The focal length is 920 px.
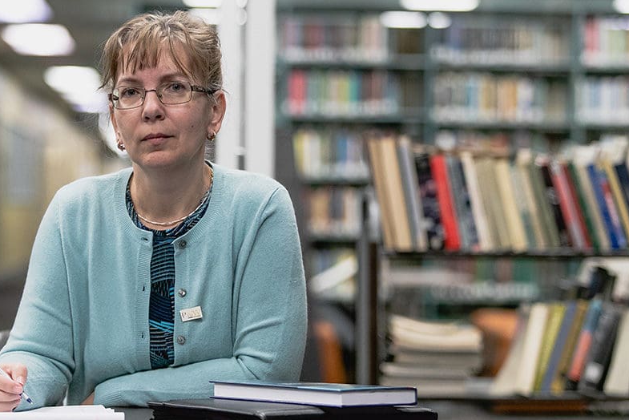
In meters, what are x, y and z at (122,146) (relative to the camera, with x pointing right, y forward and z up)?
(-0.32, 1.53, 0.11)

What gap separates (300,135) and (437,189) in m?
3.24

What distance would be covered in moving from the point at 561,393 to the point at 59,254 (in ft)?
5.98

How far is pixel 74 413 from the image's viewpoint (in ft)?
3.67

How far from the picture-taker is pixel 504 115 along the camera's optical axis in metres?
6.16

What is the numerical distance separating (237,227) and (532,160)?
156 centimetres

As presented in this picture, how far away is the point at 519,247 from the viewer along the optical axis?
284 cm

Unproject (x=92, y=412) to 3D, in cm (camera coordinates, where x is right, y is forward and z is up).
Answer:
(-27, 112, -25)

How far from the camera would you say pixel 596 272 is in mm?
2947

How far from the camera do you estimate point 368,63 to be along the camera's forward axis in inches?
241

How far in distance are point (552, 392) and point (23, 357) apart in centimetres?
187

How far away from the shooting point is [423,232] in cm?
280

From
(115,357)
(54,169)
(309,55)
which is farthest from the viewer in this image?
(309,55)

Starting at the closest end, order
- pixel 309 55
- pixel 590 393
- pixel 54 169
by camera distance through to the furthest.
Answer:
pixel 590 393, pixel 54 169, pixel 309 55

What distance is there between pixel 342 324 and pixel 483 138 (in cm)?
194

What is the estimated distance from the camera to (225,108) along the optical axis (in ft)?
5.32

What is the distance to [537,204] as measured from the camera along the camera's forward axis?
2.86 m

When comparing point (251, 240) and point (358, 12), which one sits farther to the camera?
point (358, 12)

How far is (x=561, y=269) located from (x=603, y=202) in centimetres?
354

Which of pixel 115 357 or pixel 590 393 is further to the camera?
pixel 590 393

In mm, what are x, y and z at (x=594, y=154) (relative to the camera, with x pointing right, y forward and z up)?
(903, 2988, 180)

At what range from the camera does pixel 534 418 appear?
4.49 metres
